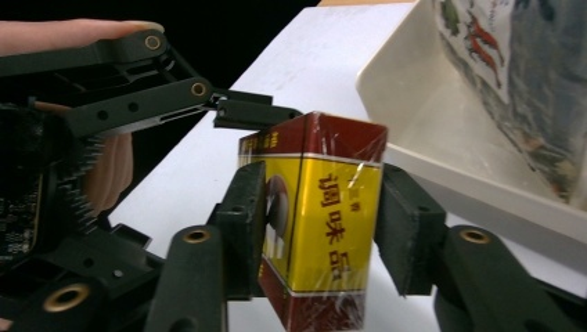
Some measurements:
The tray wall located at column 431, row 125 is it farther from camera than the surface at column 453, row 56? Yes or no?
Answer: Yes.
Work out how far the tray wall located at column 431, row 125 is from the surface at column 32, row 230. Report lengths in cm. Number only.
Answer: 27.8
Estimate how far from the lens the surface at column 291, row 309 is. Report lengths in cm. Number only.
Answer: 8.5
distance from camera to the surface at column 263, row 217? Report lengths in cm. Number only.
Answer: 10.3
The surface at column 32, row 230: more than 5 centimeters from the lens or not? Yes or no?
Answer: Yes.
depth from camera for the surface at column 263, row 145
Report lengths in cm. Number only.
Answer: 11.4
